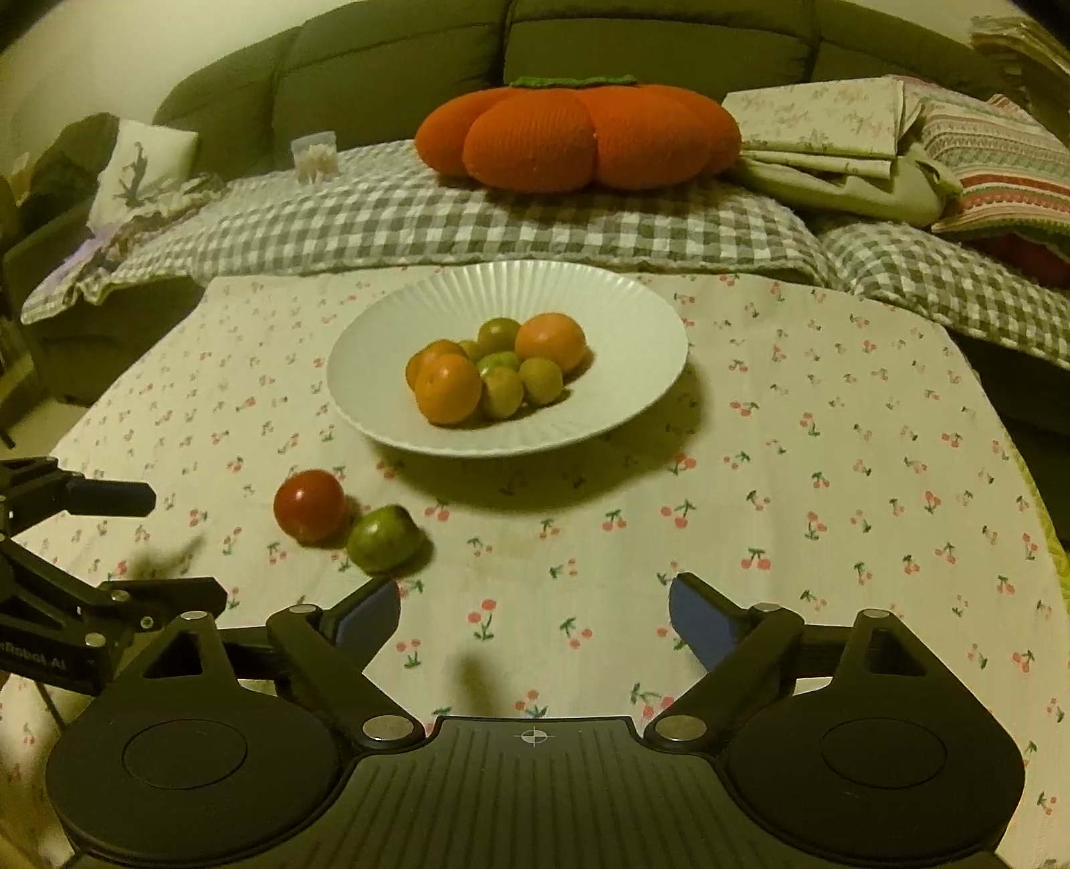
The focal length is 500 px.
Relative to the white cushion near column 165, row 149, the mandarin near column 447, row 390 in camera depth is closer.
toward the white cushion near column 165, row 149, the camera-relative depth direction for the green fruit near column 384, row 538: farther
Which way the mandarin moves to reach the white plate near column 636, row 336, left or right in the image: right.
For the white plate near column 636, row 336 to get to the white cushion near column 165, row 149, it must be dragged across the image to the left.
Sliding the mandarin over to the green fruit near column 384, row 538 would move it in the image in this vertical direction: down.
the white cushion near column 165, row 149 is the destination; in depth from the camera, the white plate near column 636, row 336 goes farther
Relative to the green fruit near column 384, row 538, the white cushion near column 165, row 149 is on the left in the image.
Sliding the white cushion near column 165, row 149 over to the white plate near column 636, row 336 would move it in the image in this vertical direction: down.
